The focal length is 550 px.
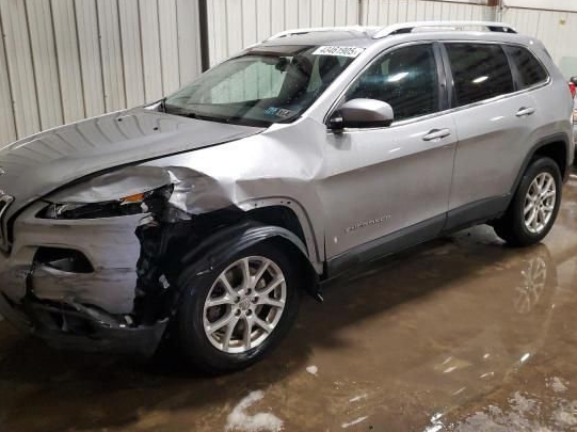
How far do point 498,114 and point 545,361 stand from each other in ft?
5.70

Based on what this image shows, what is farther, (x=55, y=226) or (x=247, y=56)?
(x=247, y=56)

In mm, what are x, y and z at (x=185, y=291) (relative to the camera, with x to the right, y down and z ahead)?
(-471, 344, 2527)

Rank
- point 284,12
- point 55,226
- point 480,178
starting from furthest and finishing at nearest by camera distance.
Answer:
1. point 284,12
2. point 480,178
3. point 55,226

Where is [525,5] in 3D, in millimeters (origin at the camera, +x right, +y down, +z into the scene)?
(4622, -4104, 10793)

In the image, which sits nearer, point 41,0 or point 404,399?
point 404,399

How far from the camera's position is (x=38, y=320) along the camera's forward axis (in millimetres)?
2419

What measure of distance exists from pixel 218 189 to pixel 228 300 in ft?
1.87

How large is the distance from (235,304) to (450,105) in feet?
6.45

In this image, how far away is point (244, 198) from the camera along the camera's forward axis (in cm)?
267

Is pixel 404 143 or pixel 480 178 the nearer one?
pixel 404 143

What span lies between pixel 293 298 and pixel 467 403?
999 mm

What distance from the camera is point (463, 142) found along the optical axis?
3680mm

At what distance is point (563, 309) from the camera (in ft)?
12.0

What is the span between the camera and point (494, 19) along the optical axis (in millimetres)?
10215

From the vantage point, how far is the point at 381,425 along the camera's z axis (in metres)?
2.54

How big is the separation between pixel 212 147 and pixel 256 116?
499 millimetres

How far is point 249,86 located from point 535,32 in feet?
31.5

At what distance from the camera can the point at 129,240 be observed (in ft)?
7.84

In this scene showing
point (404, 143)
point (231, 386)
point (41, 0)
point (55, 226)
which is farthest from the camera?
point (41, 0)

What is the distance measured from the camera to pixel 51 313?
2398mm

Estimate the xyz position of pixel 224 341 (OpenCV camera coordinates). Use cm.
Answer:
(-32, 63, 281)

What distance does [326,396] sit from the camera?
274 cm
